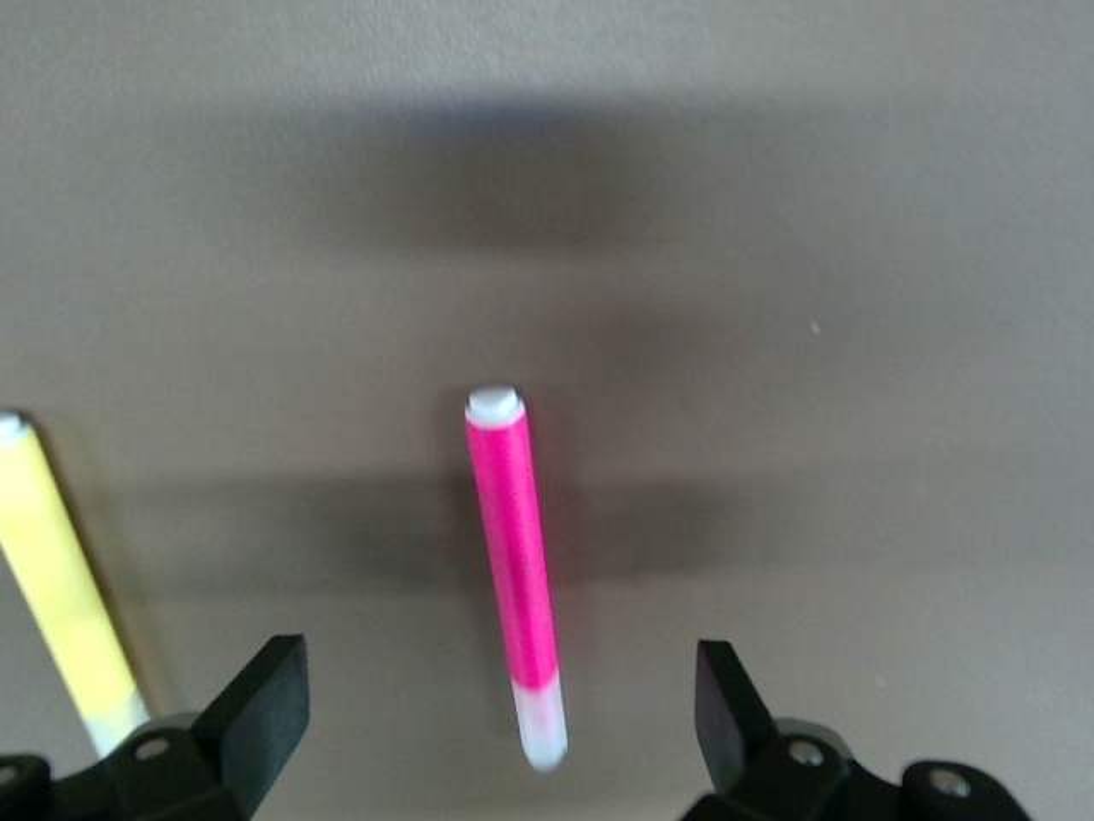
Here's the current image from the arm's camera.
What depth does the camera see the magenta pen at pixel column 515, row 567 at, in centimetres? 18.8 centimetres from the camera.
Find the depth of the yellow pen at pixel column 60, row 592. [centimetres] The yellow pen at pixel column 60, row 592 sits about 18.6 centimetres away.
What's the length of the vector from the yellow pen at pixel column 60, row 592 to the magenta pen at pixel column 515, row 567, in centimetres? Estimated: 13.0 centimetres.
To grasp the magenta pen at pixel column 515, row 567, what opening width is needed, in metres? I'd estimate 0.016 metres.
